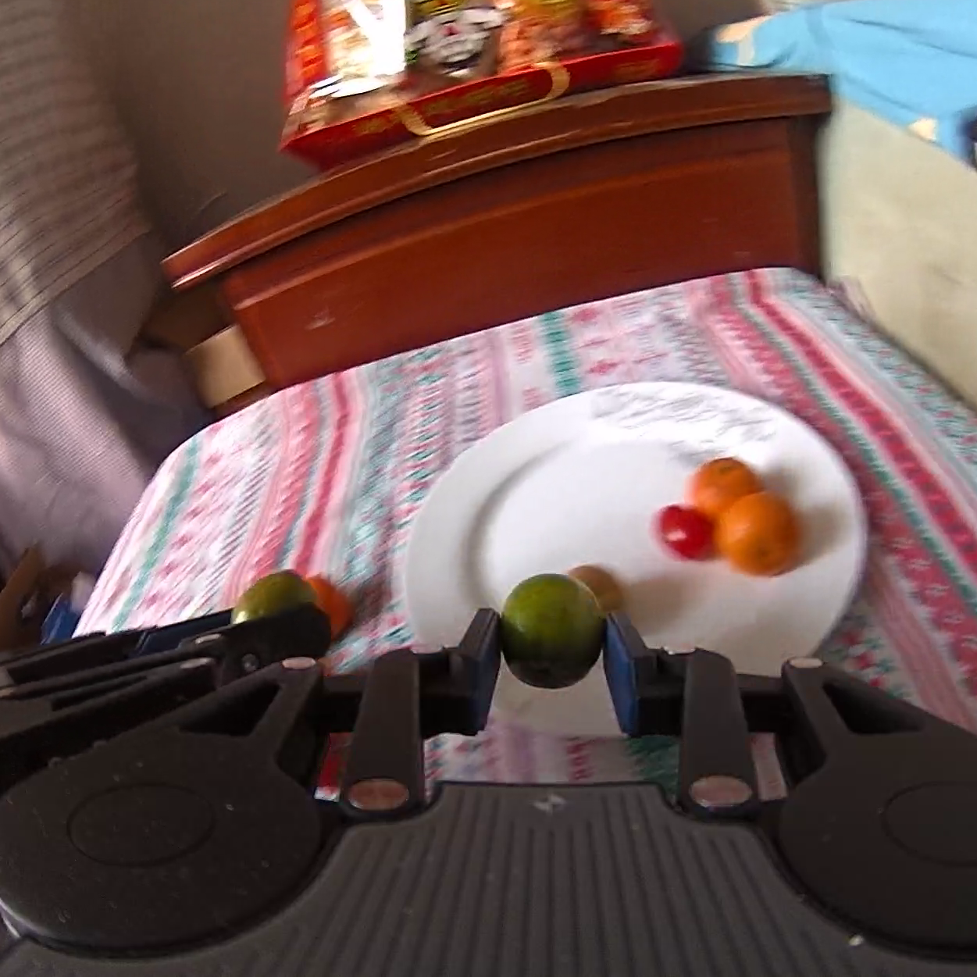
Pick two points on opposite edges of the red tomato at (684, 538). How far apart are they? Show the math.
True size: about 2.3 cm
Edges: (684, 504), (684, 560)
Apparent size = 560 - 504 = 56 px
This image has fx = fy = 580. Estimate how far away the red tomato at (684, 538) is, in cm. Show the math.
Depth = focal length * true size / apparent size = 580 * 2.3 / 56 = 23.8 cm
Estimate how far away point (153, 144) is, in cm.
58.0
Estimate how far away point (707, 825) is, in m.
0.052
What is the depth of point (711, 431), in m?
0.289
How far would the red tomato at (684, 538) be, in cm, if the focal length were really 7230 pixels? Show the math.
Depth = focal length * true size / apparent size = 7230 * 2.3 / 56 = 296.9 cm
